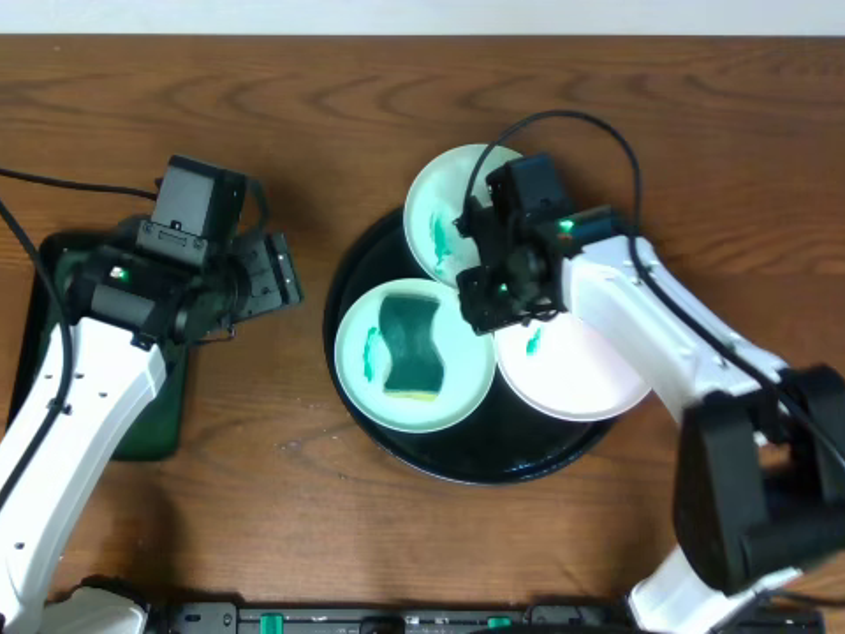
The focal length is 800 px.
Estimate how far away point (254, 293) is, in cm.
67.0
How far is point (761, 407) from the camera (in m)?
0.48
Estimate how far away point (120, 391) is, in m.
0.47
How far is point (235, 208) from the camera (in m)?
0.58
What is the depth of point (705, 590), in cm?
54.8
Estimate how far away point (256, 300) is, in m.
0.67
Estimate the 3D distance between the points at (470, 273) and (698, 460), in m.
0.37
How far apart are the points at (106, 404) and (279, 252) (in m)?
0.26
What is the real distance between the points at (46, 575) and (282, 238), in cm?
34.3
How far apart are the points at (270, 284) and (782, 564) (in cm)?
40.8
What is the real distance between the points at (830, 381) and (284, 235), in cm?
41.1
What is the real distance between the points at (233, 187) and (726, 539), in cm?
38.2
